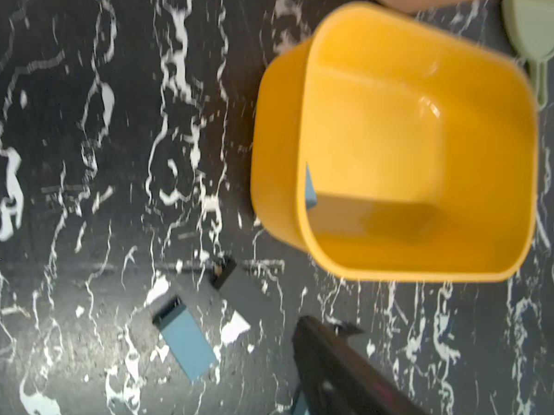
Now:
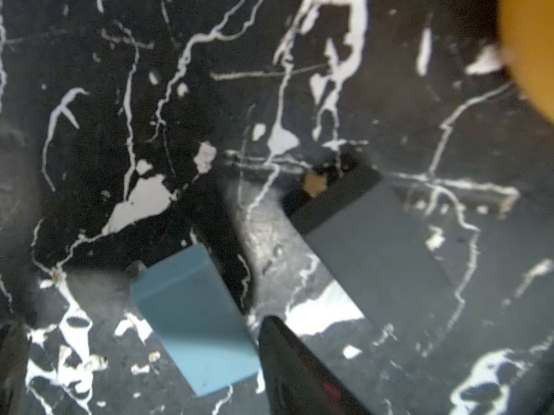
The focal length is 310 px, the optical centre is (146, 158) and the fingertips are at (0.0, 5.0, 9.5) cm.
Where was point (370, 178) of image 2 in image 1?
[234, 265]
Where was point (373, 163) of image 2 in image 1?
[234, 259]
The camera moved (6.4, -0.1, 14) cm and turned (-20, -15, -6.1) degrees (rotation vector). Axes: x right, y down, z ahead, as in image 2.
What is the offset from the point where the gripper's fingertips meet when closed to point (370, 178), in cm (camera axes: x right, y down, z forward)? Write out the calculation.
In image 1: (234, 265)
Lens distortion: small
Corrected for the turn = (234, 265) rotated by (20, 15, 6.1) degrees = (315, 171)
Parallax in x = 315 − 370 = -55 px
Pixels from centre = 315 − 146 = 169 px
Depth = (focal length × move right − pixels from centre × move ahead) / parallax = (310 × 6.4 − 169 × 14) / (-55) = (1984 − 2366) / (-55) = -382 / (-55) = 6.9 cm
Right of the camera = (x − centre x) × depth / focal length = (370 − 146) × 6.9 / 310 = 5.0 cm
Down from the camera = (y − centre y) × depth / focal length = (178 − 158) × 6.9 / 310 = 0.4 cm
Offset = (right, down, depth) − fingertips = (5.0, 0.4, 6.9) − (0.0, 5.0, 9.5) = (5.0, -4.6, -2.6) cm
If I closed now, would that point be between the fingertips? no
